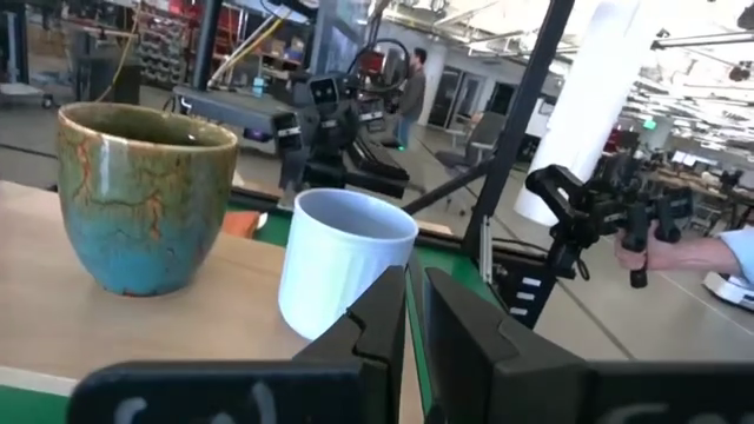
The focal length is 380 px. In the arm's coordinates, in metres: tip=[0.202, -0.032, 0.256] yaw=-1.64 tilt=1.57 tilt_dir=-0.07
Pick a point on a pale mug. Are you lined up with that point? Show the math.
Pale mug: pixel (336, 265)
Spot straight below the gripper: below the image
Offset right in the image ≈ -0.022 m
Offset up in the image ≈ 0.130 m
Image right, in the arm's axes = (cos(yaw), sin(yaw)) = (cos(-1.64), sin(-1.64)) = (-0.069, -0.998)
Image up, in the arm's axes = (-sin(yaw), cos(yaw)) = (0.998, -0.069)
Move = offset right × image right + offset up × image up = -0.022 × (-0.069, -0.998) + 0.130 × (0.998, -0.069) = (0.131, 0.013) m
New position = tip + move = (0.202, -0.032) + (0.131, 0.013) = (0.333, -0.019) m
Length of the move = √(0.131² + 0.013²) = 0.132 m
Lined up (within 0.02 m)? 0.132 ≥ 0.02, so no
